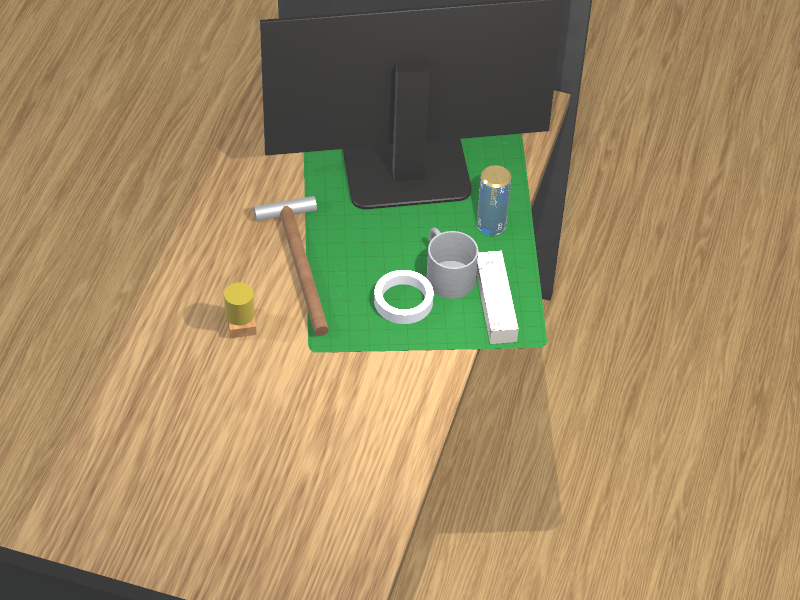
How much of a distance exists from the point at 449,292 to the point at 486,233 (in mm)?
161

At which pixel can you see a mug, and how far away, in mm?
(451, 263), 3478 mm

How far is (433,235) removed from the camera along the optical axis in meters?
3.463

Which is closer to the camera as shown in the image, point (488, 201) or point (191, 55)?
point (488, 201)

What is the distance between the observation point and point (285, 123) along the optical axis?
3.474m

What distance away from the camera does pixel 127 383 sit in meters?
3.297

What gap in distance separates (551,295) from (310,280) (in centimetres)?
98.0

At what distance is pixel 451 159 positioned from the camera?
3.630m

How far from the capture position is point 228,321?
11.016 feet

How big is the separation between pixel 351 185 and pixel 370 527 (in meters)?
0.726

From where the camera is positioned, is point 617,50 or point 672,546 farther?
point 617,50

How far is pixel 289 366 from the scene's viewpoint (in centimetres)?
332.9

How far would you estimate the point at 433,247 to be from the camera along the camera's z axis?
134.95 inches

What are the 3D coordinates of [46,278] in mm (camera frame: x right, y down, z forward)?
(-764, -46, 4276)

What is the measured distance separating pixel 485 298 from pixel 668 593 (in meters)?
0.803

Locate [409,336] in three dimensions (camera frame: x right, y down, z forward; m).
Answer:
(0.016, 0.062, 3.376)

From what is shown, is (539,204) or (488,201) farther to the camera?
(539,204)

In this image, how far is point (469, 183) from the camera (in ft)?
11.787

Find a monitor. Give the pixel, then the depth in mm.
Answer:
(408,90), 3418 mm
